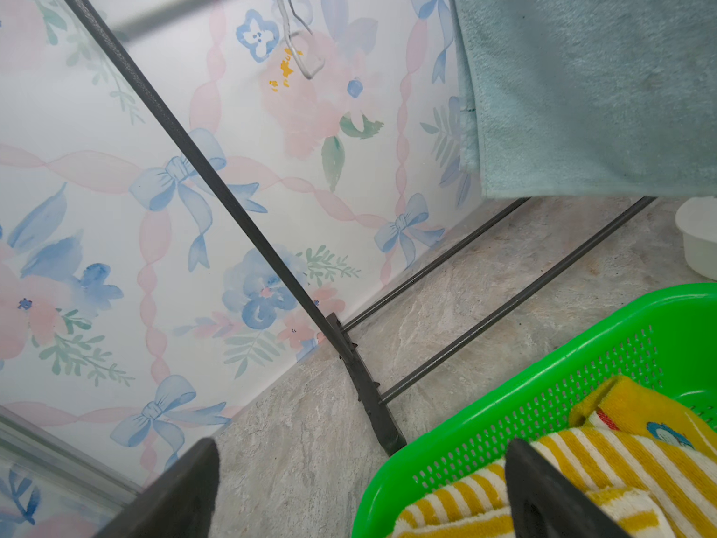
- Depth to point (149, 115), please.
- 45.6 centimeters
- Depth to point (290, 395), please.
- 55.2 centimeters
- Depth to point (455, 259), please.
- 60.7 centimeters
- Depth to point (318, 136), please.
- 55.9 centimeters
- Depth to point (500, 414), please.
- 26.5 centimeters
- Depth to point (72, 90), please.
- 41.8 centimeters
